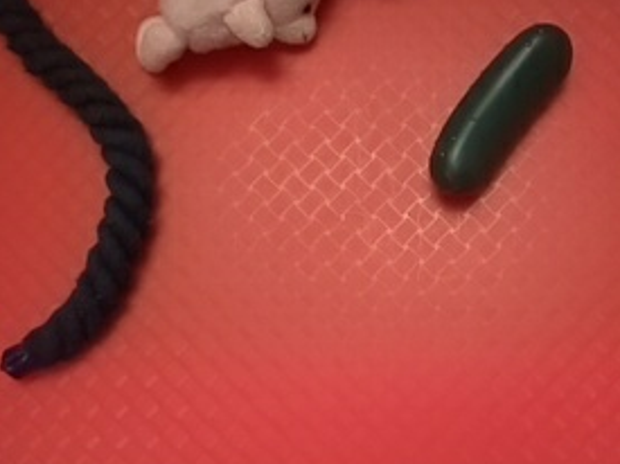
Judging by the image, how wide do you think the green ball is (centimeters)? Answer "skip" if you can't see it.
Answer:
skip
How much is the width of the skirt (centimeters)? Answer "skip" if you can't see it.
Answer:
skip
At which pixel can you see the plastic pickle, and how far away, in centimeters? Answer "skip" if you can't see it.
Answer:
<499, 106>, 27.2 cm
